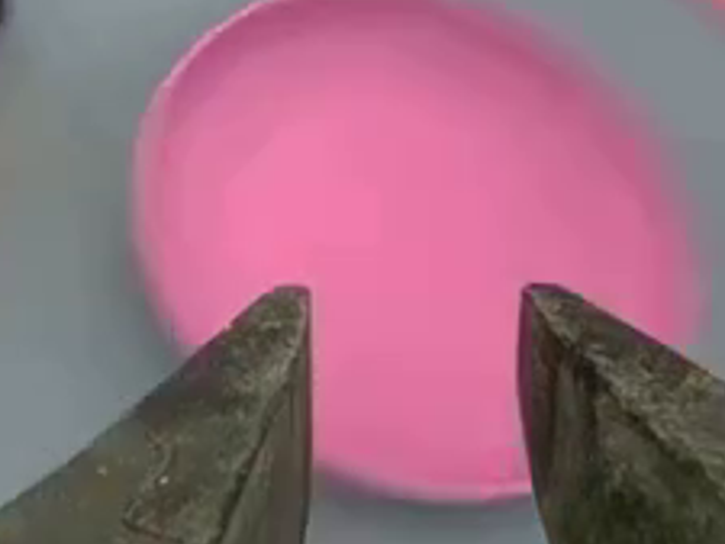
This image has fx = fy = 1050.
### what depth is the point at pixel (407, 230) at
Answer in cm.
37.2cm

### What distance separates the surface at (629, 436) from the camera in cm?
8.0cm

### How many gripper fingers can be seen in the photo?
There are two gripper fingers in the photo.

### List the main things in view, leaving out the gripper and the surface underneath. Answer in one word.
Plate

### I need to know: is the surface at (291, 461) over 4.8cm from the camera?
yes

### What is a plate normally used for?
A plate is normally used for holding or serving food.

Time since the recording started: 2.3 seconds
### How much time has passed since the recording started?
2.3 seconds

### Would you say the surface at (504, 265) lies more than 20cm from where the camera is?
yes

